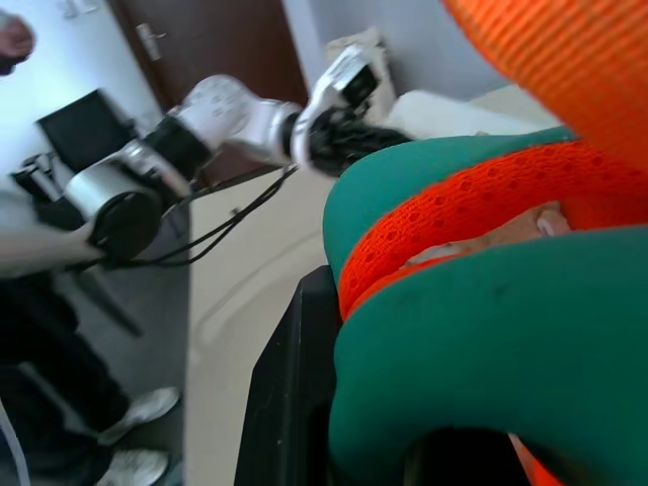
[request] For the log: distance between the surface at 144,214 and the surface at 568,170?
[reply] 34.5 centimetres
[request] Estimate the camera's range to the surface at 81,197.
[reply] 32.7 centimetres
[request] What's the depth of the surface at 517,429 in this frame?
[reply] 4.7 centimetres
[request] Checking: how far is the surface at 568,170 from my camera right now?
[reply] 5.9 centimetres
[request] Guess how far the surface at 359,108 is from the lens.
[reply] 35.9 centimetres
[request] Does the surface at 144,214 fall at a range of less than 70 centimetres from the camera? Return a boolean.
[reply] true
